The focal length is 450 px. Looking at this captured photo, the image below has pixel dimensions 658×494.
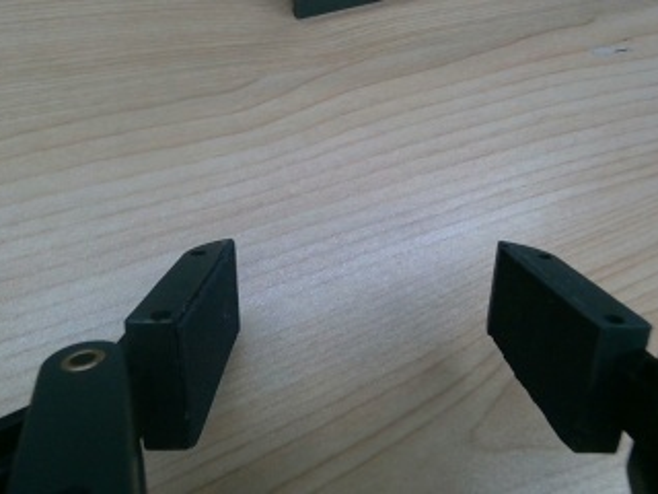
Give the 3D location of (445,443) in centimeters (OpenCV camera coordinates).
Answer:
(2.8, 4.8, 10.8)

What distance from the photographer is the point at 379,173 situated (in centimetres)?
14.4

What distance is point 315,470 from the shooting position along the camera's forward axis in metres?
0.102

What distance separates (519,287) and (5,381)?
0.116 m

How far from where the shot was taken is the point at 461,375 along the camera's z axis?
0.381ft

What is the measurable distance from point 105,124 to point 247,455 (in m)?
0.108

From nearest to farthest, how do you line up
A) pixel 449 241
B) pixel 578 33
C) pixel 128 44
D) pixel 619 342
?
pixel 619 342, pixel 449 241, pixel 128 44, pixel 578 33

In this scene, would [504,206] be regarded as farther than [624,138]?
No

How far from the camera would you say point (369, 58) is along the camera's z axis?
170 mm

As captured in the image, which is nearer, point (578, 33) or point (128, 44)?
point (128, 44)

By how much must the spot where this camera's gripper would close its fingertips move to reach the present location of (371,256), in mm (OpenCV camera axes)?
(4, -5, 16)

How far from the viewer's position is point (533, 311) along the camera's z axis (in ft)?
0.278

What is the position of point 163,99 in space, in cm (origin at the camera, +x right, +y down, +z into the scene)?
(-5.5, -4.9, 14.8)

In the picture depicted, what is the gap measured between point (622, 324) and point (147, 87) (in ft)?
0.489

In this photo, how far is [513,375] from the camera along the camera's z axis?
4.64 inches

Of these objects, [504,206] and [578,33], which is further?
[578,33]

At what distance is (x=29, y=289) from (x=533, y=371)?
12.0 centimetres

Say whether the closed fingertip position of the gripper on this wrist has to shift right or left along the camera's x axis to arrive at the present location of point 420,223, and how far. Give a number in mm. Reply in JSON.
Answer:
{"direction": "right", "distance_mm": 20}

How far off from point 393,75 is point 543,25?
8.1 centimetres

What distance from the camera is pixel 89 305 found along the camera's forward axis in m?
0.113

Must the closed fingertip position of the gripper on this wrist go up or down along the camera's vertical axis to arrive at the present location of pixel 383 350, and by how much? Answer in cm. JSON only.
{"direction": "down", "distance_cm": 2.0}

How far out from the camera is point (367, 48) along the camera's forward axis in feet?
0.568

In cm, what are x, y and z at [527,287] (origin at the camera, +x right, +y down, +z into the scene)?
(3.8, 0.8, 8.6)

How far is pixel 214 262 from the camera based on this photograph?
85mm

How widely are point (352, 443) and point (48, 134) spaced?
12.6 cm

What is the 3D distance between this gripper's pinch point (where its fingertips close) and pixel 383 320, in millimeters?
16

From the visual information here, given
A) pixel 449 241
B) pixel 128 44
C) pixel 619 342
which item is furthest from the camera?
pixel 128 44
